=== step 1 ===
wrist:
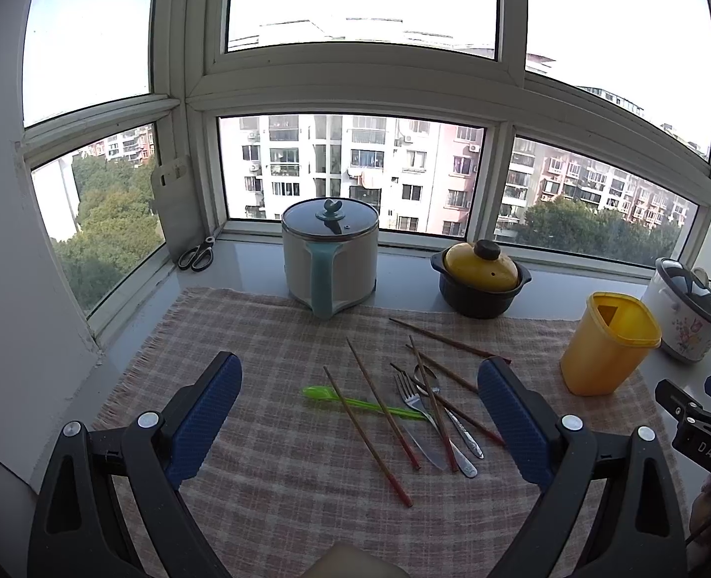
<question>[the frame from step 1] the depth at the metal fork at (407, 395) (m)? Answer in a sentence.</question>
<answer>It's 0.400 metres away.</answer>
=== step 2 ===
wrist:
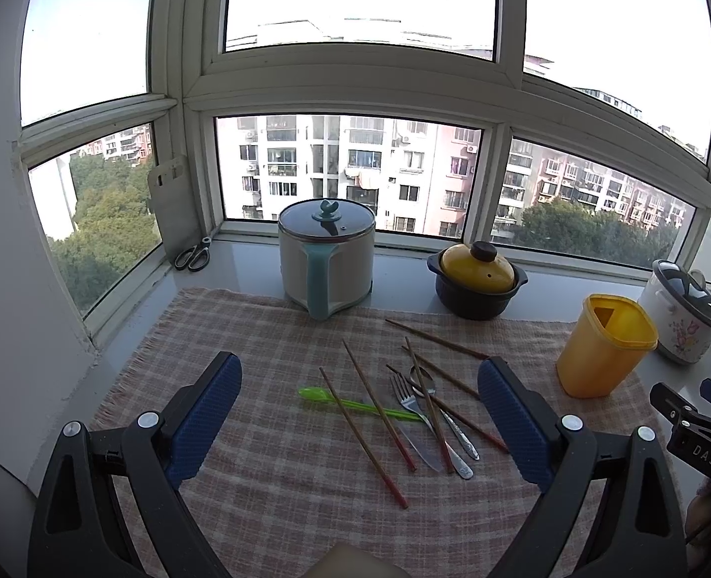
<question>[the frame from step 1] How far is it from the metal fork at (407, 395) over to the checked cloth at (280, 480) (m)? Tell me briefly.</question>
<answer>Around 0.202 metres.</answer>
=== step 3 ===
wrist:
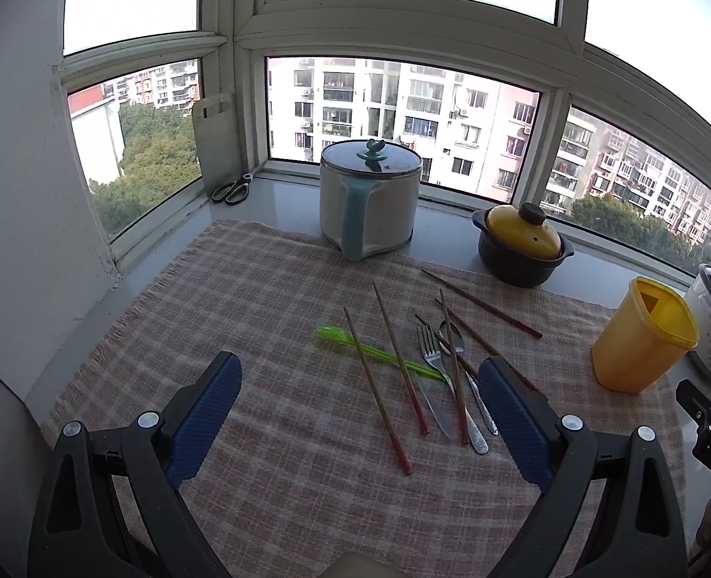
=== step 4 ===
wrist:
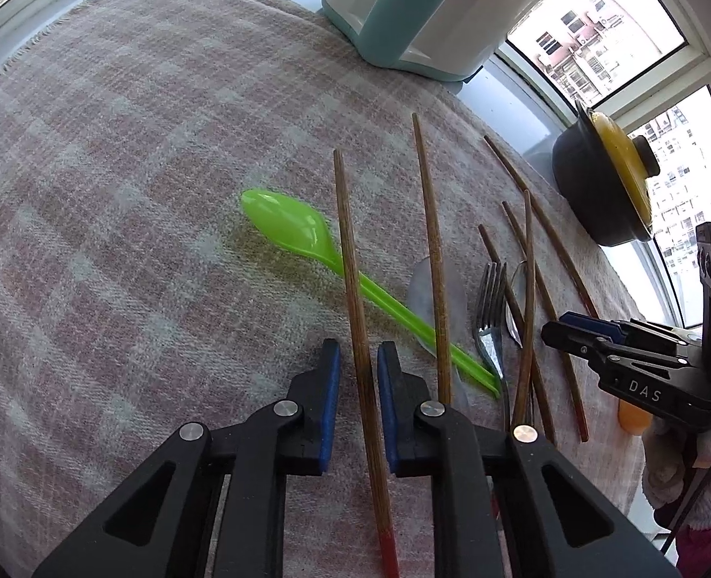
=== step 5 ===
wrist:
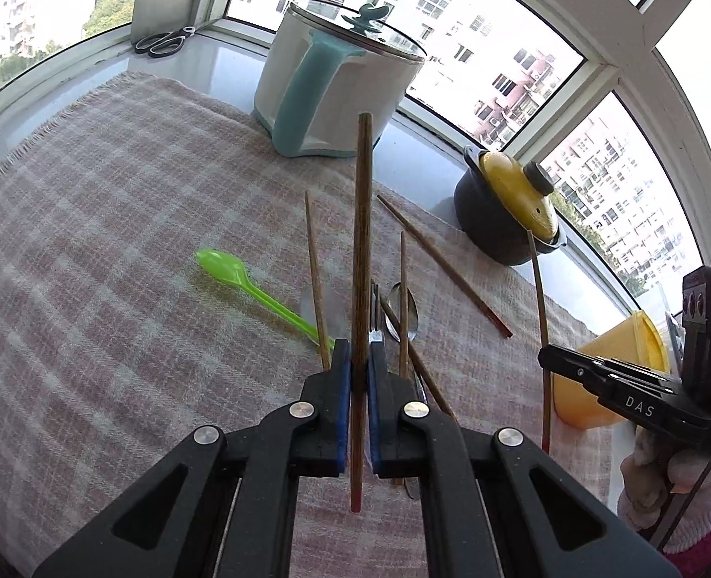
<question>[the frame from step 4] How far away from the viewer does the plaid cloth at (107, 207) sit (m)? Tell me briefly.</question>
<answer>Depth: 0.099 metres.</answer>
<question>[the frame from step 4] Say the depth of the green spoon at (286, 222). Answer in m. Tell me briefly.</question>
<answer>Somewhere near 0.115 metres.</answer>
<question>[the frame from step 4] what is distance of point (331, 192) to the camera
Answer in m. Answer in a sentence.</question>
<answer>The camera is 0.146 metres from point (331, 192).</answer>
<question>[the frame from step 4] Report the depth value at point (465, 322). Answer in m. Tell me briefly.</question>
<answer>Close to 0.161 metres.</answer>
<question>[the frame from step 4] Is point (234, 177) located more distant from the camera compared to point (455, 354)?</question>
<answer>nope</answer>
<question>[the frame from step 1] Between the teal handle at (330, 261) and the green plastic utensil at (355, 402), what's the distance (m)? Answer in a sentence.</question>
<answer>It comes to 0.200 metres.</answer>
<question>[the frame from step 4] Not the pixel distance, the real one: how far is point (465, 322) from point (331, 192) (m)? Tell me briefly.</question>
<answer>Around 0.100 metres.</answer>
